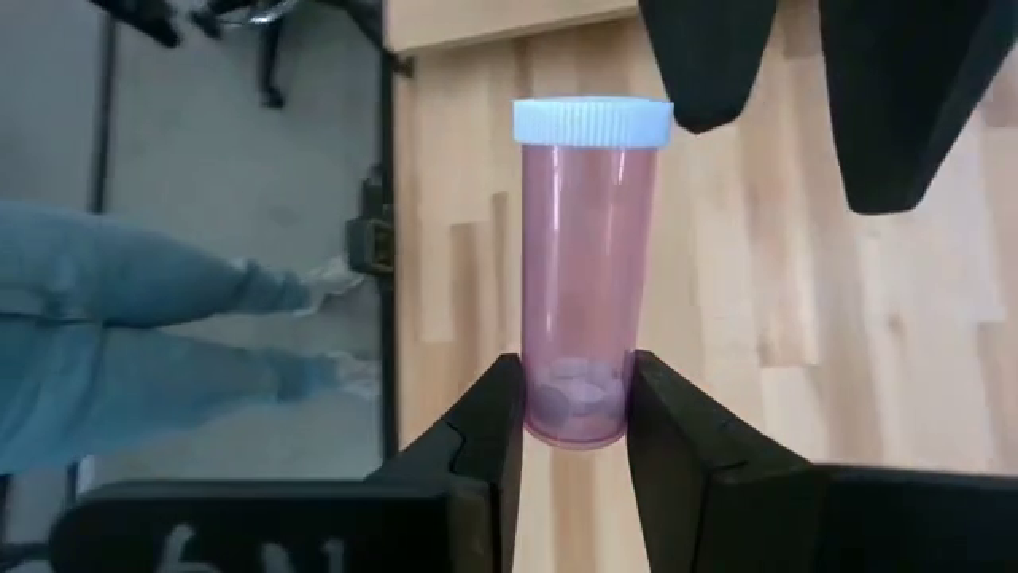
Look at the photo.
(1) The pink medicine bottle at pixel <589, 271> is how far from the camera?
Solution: 0.087 m
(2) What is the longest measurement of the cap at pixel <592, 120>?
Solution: 0.026 m
